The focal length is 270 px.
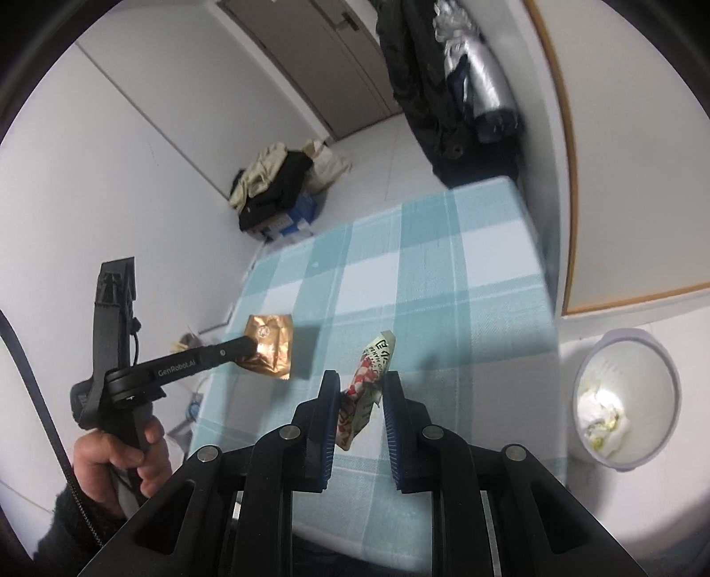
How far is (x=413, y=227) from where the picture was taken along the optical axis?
1.009 feet

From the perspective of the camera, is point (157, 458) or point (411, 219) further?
point (411, 219)

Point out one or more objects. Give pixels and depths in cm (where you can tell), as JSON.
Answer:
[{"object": "red-and-white checked wrapper", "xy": [366, 377], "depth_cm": 12.8}, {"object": "bin", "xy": [627, 399]}]

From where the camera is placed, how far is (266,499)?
0.160 feet

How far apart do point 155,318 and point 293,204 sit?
806 mm

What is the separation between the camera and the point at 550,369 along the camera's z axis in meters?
0.154

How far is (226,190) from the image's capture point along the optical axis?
127.2 cm

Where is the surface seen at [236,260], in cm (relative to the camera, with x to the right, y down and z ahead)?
(-64.9, -24.2, 128.8)

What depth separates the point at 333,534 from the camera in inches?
6.54

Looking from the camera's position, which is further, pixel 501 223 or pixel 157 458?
pixel 501 223

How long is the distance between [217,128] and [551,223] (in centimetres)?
173.9

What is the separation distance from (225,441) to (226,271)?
112.5 centimetres

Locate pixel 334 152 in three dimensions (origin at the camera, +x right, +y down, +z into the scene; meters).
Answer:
(-0.178, -0.979, 1.528)

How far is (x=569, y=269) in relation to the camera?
33.1 cm

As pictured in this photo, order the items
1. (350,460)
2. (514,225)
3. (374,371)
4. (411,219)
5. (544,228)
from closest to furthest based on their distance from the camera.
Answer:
(374,371) → (350,460) → (514,225) → (411,219) → (544,228)

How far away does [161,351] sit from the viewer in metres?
0.894

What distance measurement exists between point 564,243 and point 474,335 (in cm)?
23.5

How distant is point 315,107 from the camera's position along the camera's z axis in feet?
6.465
